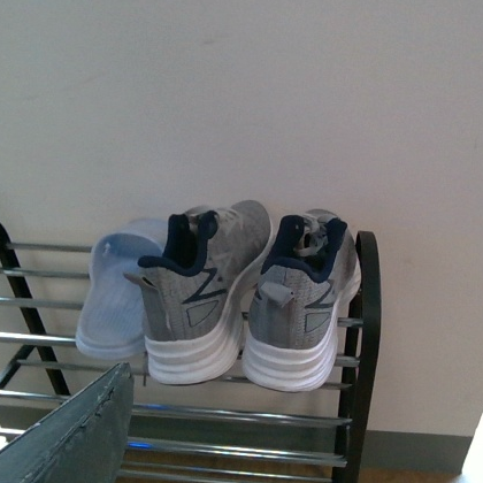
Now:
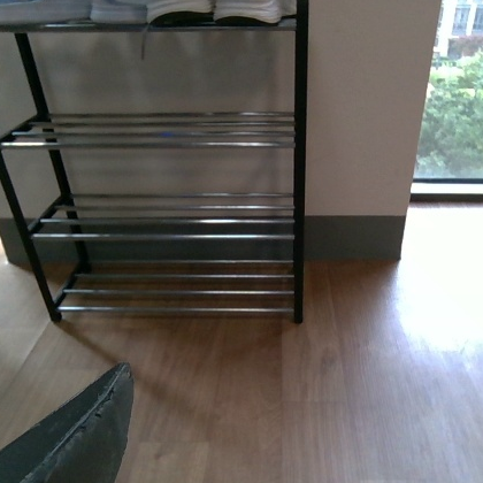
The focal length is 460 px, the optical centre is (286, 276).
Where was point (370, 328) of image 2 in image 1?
hidden
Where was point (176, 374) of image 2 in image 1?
hidden
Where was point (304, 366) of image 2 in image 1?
hidden
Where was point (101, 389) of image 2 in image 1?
on the gripper
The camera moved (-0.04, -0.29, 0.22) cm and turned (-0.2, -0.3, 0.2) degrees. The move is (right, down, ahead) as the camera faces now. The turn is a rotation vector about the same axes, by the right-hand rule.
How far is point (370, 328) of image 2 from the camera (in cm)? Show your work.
In image 1: hidden, so can't triangulate
Estimated depth ~ 90.4 cm
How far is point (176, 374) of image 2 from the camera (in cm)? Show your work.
In image 1: hidden, so can't triangulate
Estimated depth ~ 79.8 cm
